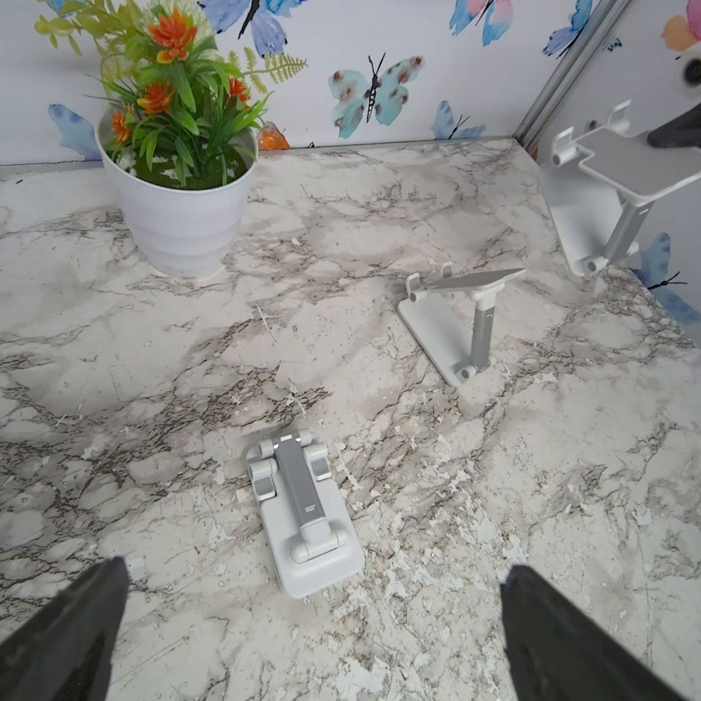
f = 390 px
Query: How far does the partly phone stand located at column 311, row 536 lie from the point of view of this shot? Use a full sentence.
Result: The partly phone stand located at column 311, row 536 lies at roughly 0.286 m from the camera.
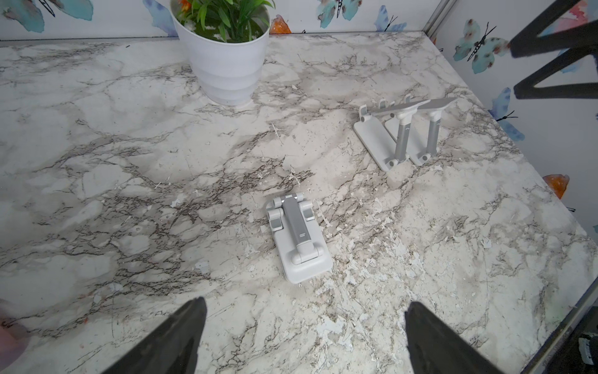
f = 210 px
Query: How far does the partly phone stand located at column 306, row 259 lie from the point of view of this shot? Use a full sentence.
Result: The partly phone stand located at column 306, row 259 lies at roughly 0.265 m from the camera.
